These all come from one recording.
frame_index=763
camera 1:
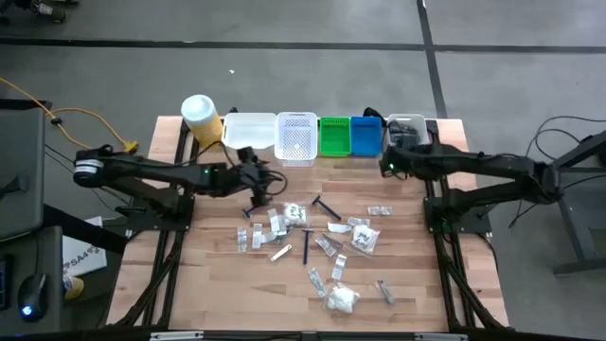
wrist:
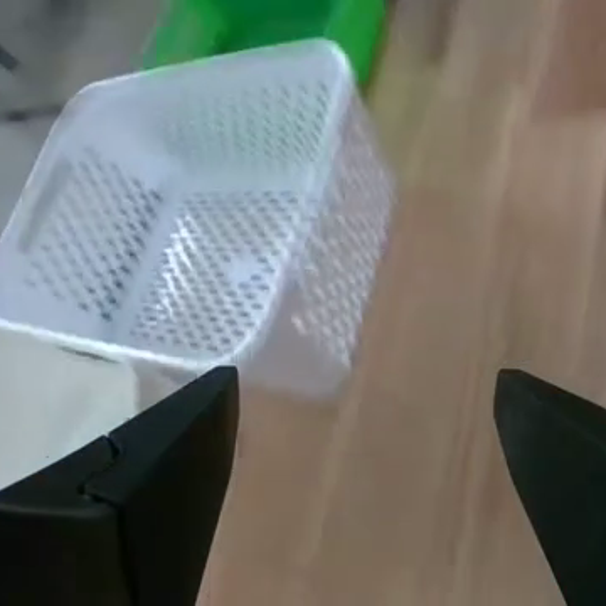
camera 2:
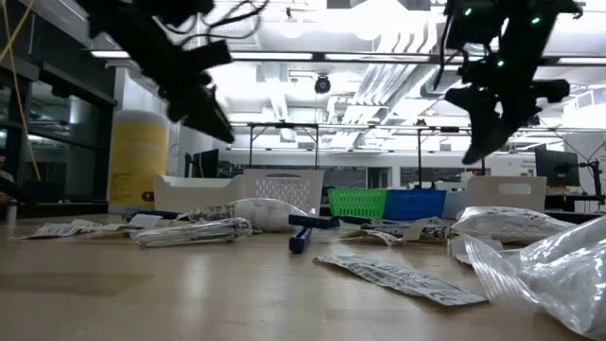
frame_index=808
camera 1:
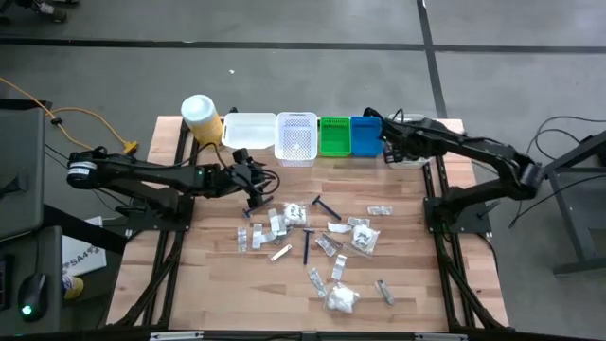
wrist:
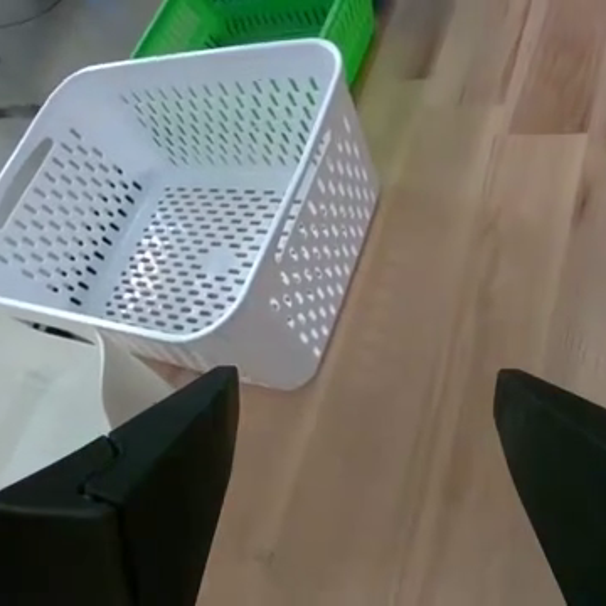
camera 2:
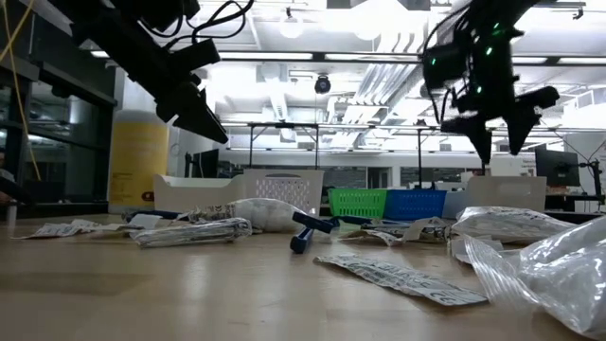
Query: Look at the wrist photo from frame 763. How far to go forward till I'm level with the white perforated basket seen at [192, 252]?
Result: approx. 9.0 in
